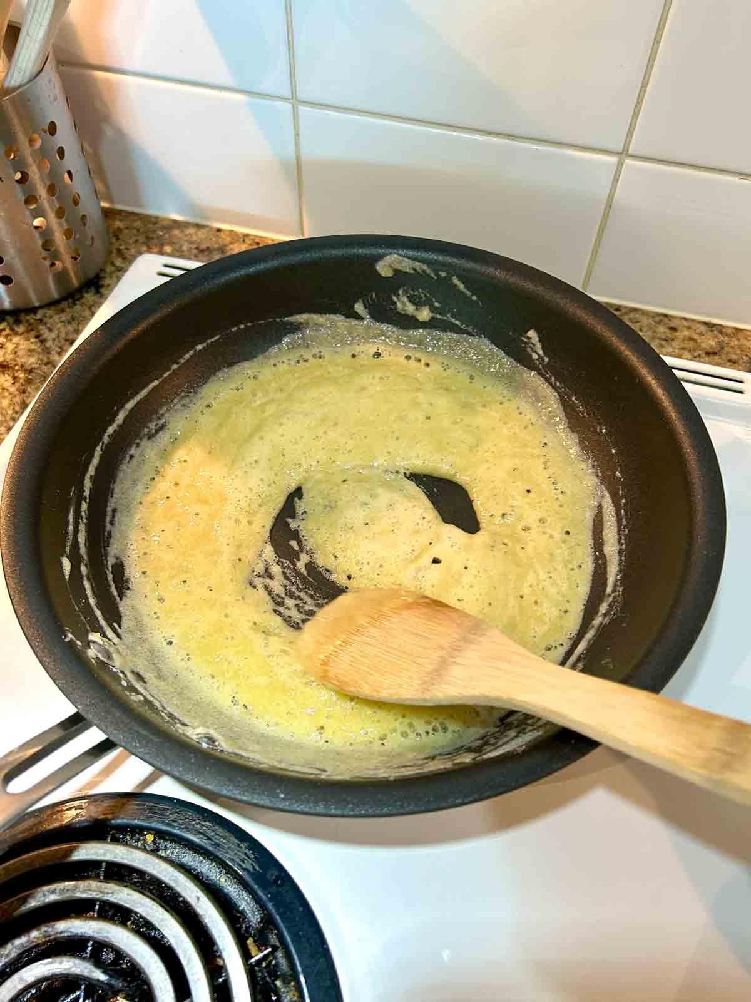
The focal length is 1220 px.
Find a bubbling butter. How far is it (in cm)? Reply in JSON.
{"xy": [345, 524], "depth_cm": 54.0}
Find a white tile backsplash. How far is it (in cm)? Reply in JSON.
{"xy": [453, 190], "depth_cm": 55.4}
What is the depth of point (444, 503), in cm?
54.5
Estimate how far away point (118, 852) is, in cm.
43.3
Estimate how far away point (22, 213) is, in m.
0.522
